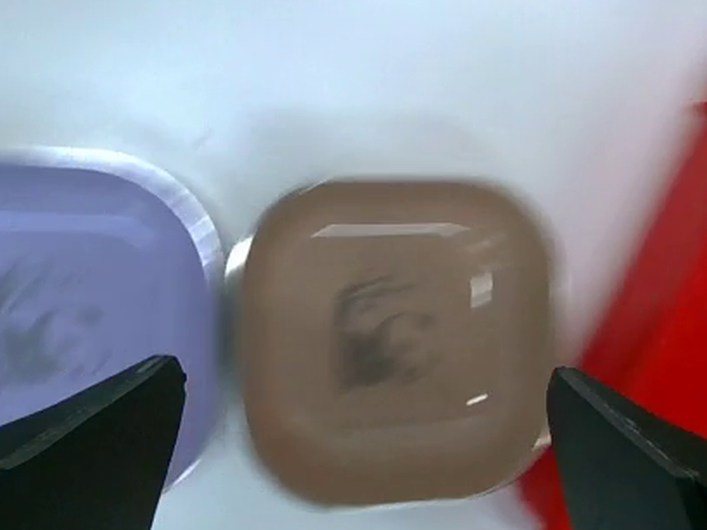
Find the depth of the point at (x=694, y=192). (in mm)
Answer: 304 mm.
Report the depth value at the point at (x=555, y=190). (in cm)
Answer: 33.5 cm.
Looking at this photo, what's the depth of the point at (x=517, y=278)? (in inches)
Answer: 12.7 in.
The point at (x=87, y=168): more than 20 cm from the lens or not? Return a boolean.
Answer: True
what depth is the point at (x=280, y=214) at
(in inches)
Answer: 12.2 in.
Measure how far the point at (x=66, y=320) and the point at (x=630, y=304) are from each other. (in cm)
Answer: 25.5 cm.
